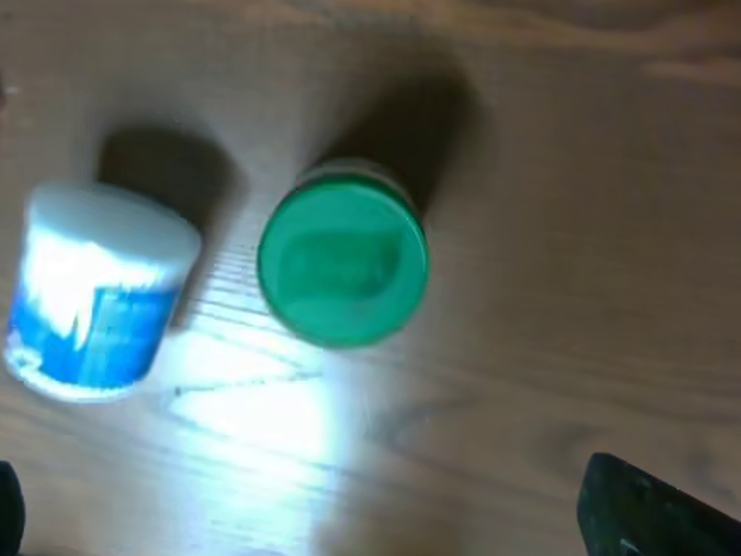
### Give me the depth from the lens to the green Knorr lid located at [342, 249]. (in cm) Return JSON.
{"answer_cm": 20.6}

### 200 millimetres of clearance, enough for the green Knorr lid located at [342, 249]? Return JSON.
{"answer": true}

